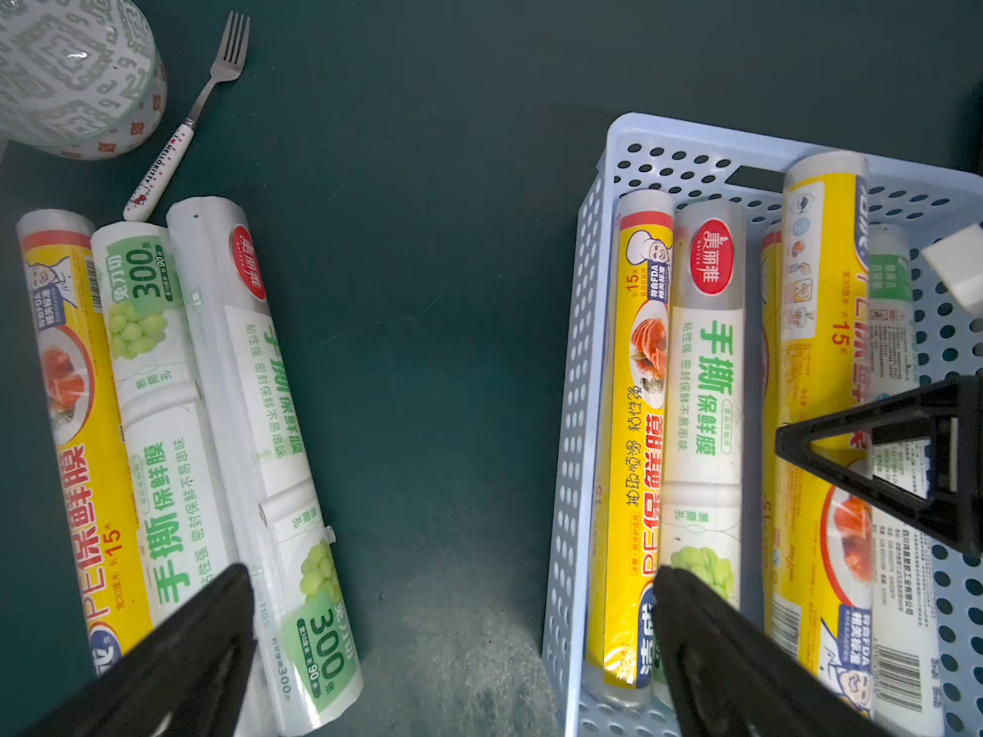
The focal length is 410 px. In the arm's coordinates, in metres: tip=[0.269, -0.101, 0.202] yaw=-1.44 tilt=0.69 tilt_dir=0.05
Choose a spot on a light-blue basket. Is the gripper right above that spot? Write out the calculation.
Light-blue basket: at (574, 383)
Going straight down, the gripper lands at: (443, 507)
Offset right in the picture ~ 0.085 m
Offset up in the picture ~ 0.074 m
Picture right, in the arm's axes = (cos(yaw), sin(yaw)) = (cos(-1.44), sin(-1.44)) = (0.130, -0.991)
Picture up, in the arm's axes = (-sin(yaw), cos(yaw)) = (0.991, 0.130)
Move = offset right * picture right + offset up * picture up = 0.085 * (0.130, -0.991) + 0.074 * (0.991, 0.130) = (0.084, -0.075) m
Goal = tip + move = (0.269, -0.101) + (0.084, -0.075) = (0.353, -0.176) m
Distance to move = sqrt(0.084**2 + (-0.075)**2) = 0.113 m
Lined up (within 0.02 m)? 0.113 >= 0.02, so no
